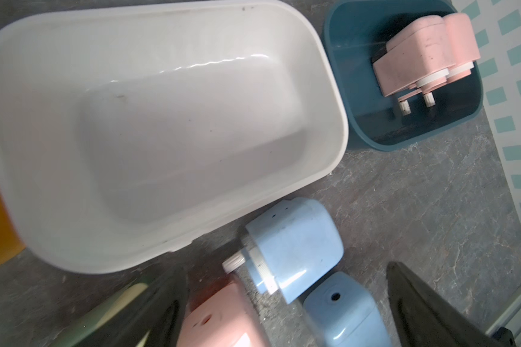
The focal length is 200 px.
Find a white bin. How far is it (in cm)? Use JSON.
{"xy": [180, 112], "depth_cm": 20.8}
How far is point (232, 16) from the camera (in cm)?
18.3
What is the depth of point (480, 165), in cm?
37.4
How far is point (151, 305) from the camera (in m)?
0.075
